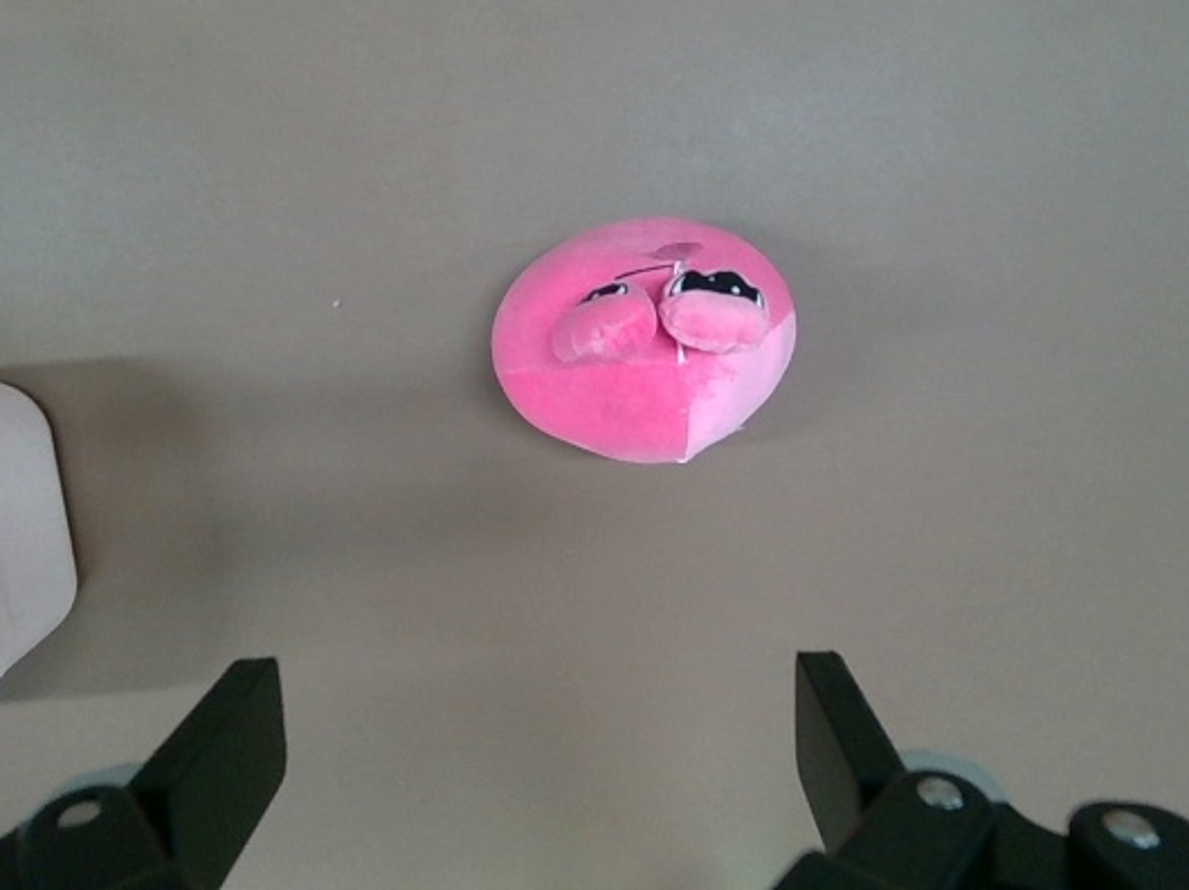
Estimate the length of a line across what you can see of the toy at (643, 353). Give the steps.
True span ≈ 14.5 cm
Edges: (643, 221), (643, 461)
Apparent span = 461 − 221 = 240 px
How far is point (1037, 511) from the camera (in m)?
0.638
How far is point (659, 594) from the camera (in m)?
0.653
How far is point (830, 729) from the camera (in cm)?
13.0
